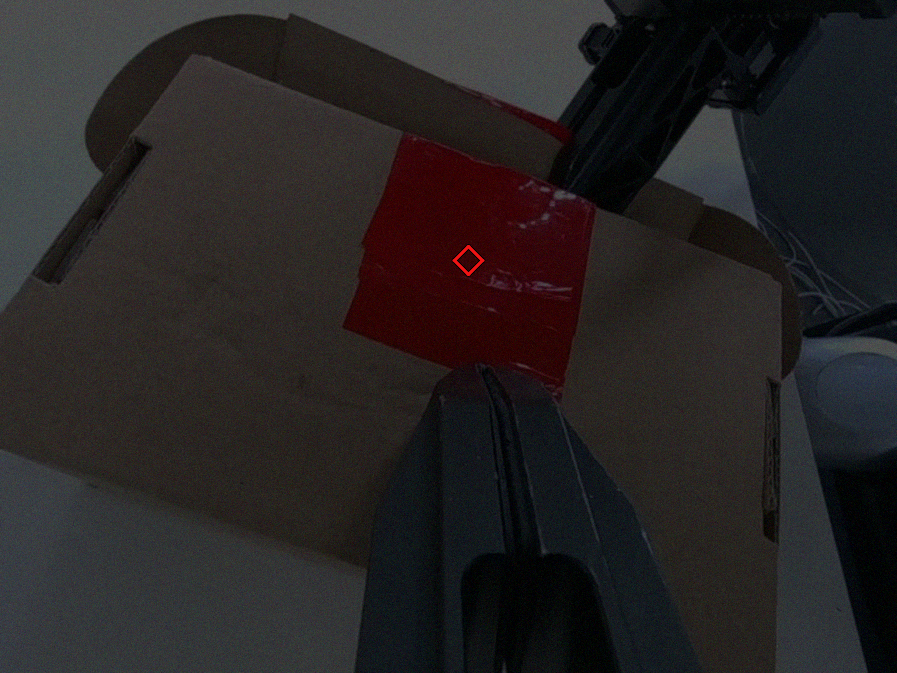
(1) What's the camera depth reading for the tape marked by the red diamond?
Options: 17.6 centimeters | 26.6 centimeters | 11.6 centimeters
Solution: 11.6 centimeters
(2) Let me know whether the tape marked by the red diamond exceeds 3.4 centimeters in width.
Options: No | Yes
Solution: Yes
